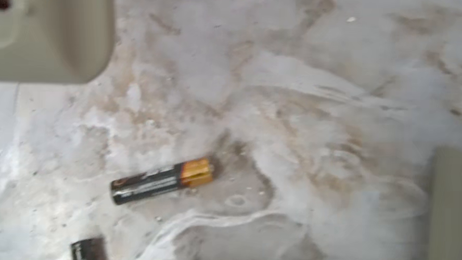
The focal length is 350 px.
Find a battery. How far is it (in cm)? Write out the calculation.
Position in the image: (190, 172)
Opposite edges: (111, 192), (212, 168)
Apparent size = sqrt((212 - 111)**2 + (192 - 168)**2) = 104 px
True size ~ 4.3 cm
Distance = focal length * true size / apparent size = 350 * 4.3 / 104 = 14.5 cm
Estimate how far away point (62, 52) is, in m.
0.080
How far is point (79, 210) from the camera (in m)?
0.156
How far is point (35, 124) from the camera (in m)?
0.167
